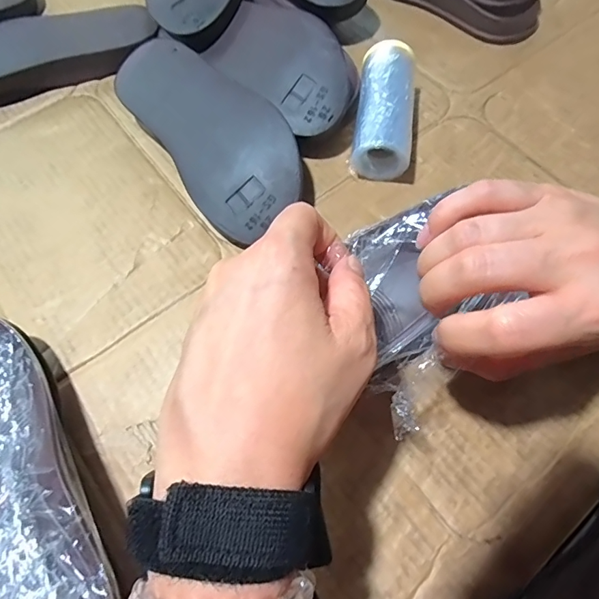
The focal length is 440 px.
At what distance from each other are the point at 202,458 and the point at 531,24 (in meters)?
0.47

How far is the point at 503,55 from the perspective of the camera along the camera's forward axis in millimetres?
393

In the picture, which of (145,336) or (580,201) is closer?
(580,201)

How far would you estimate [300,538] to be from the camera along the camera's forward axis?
13.7cm

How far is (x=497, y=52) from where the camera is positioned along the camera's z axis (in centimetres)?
39.5

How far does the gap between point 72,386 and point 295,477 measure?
191 mm

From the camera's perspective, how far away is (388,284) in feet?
0.89

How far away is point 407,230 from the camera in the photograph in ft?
0.87

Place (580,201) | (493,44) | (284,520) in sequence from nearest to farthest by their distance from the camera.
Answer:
(284,520) < (580,201) < (493,44)

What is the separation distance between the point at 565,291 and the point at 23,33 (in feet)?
1.57

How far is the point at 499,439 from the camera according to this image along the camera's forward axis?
259 mm

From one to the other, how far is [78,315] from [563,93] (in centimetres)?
42.7

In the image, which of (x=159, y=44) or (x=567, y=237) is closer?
(x=567, y=237)

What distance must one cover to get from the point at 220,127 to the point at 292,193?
75mm

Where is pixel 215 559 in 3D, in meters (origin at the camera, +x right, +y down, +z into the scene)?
(-0.024, 0.076, 0.128)

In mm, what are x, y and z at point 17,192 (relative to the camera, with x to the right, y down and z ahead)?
(-219, -83, 338)

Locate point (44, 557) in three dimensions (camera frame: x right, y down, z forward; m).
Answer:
(-0.115, 0.116, 0.197)

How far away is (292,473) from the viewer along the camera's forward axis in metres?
0.14

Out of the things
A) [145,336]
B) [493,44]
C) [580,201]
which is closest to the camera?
[580,201]

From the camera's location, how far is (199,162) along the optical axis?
1.029 ft

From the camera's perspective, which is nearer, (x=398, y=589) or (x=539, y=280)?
(x=539, y=280)

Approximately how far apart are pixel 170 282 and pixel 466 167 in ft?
0.79

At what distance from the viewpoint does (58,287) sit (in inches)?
11.90
